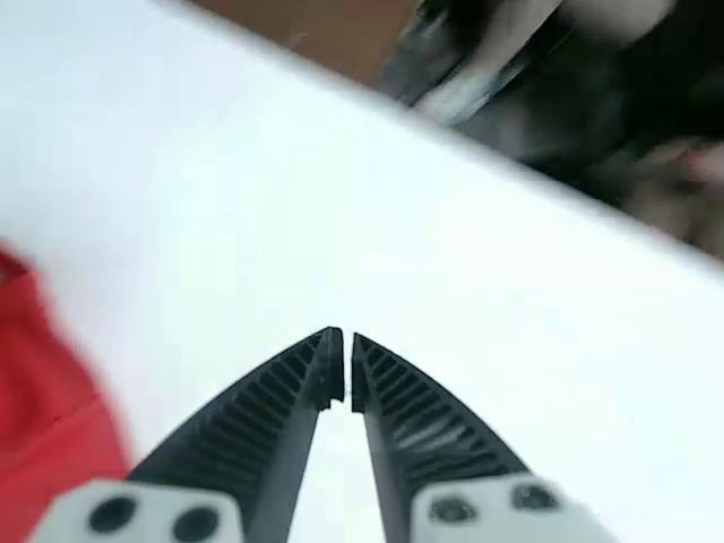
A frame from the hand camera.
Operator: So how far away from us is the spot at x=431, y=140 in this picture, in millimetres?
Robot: 439 millimetres or so.
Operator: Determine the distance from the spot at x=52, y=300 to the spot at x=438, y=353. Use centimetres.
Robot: 23.4 centimetres
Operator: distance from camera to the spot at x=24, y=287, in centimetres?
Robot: Around 27.0 centimetres.
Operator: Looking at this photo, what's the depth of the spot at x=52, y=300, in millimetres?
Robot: Close to 274 millimetres.
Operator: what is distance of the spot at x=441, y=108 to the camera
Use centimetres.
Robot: Approximately 150.1 centimetres.
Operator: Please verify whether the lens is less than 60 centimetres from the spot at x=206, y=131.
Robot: yep
